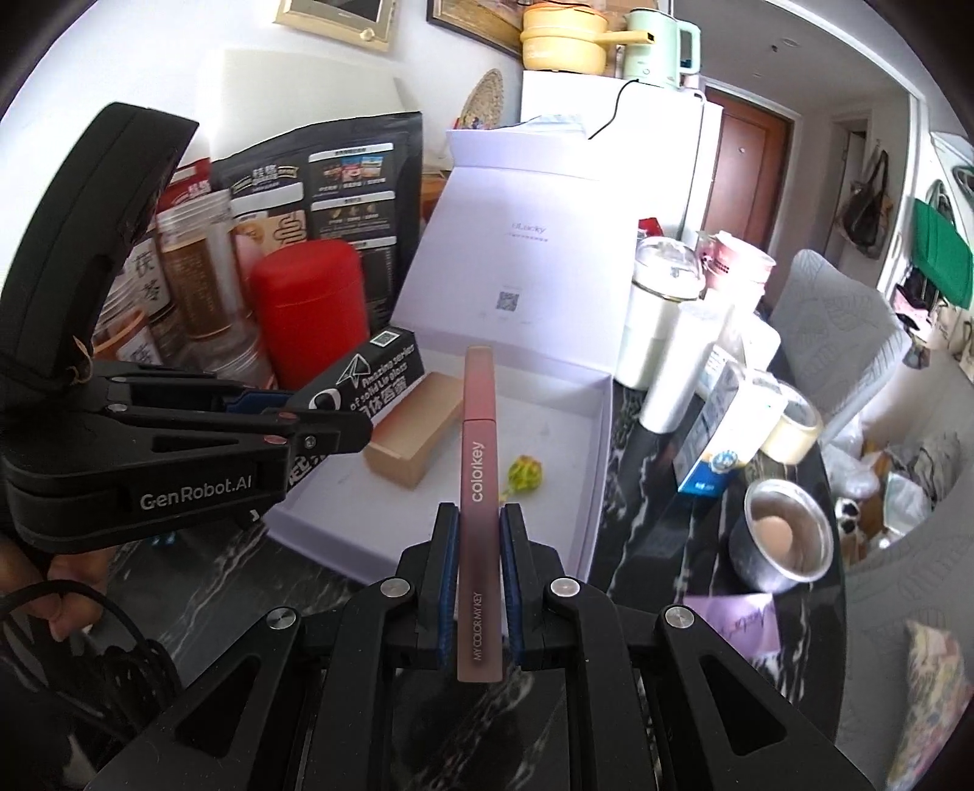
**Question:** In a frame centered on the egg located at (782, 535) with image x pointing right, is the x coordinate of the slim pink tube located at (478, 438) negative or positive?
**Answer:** Negative.

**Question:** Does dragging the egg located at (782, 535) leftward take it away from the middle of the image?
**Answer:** No.

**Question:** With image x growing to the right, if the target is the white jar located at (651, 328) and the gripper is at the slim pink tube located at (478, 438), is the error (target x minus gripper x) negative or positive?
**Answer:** Positive.

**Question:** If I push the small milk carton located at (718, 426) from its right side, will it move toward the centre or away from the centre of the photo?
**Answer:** Toward the centre.

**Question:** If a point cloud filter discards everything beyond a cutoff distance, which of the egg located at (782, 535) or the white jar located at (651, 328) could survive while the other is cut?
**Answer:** The egg.

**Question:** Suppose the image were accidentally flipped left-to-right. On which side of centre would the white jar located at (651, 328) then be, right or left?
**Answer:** Left.

